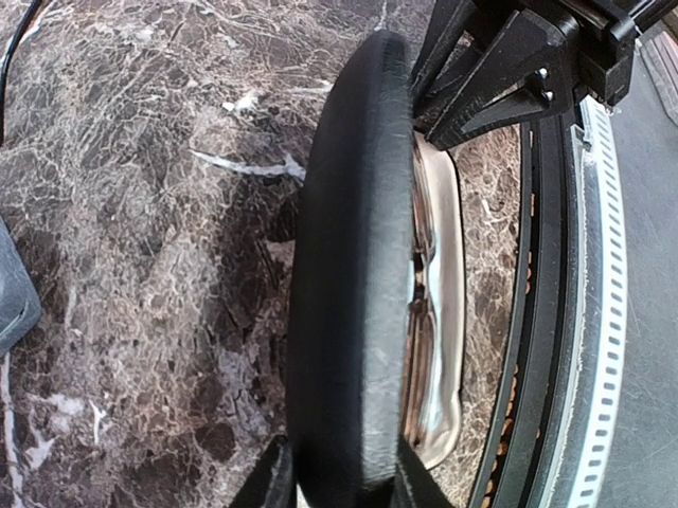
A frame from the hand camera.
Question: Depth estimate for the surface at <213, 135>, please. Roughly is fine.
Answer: about 0.16 meters

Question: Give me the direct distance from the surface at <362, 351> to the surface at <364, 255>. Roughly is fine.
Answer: about 0.02 meters

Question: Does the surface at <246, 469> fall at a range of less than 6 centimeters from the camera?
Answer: no

